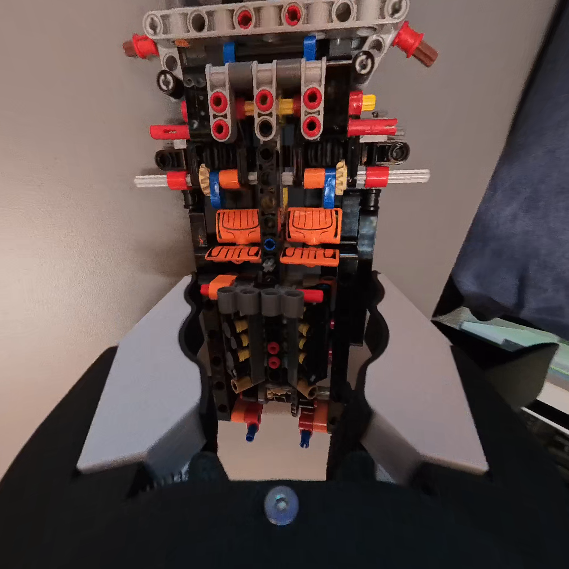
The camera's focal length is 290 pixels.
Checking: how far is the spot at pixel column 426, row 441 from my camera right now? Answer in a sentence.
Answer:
Relative to the camera, the spot at pixel column 426, row 441 sits at a depth of 61 millimetres.
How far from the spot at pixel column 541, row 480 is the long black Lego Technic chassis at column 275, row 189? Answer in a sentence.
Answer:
The spot at pixel column 541, row 480 lies at a distance from the long black Lego Technic chassis at column 275, row 189 of about 108 millimetres.
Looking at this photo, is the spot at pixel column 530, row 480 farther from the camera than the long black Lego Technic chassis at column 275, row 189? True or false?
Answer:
False
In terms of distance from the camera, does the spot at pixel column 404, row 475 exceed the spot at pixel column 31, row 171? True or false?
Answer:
False
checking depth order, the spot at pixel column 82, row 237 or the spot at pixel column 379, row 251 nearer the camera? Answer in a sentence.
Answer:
Checking the spot at pixel column 82, row 237 against the spot at pixel column 379, row 251, the one with less depth is the spot at pixel column 82, row 237.
